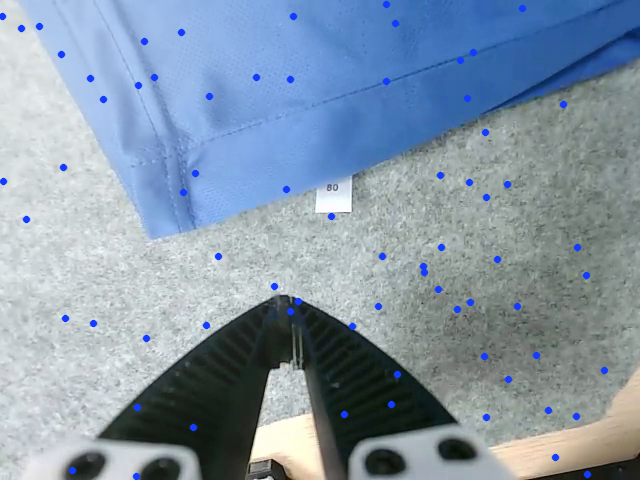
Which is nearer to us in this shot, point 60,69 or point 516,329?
point 60,69
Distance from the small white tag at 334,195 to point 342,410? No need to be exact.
10 centimeters
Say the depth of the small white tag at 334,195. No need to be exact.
18 centimeters
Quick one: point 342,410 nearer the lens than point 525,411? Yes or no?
yes
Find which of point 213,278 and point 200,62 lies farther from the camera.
point 213,278
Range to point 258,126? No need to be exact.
16 centimeters
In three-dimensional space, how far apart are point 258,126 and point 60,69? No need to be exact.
7 centimeters
